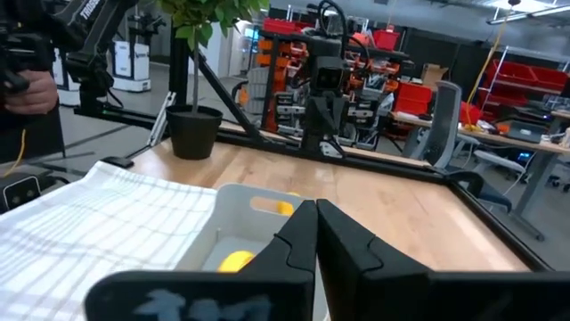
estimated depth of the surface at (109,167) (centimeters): 45.0
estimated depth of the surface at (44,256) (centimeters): 27.9
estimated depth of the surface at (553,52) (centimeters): 368.7
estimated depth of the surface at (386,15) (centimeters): 392.1
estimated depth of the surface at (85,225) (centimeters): 32.9
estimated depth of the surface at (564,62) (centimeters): 364.6
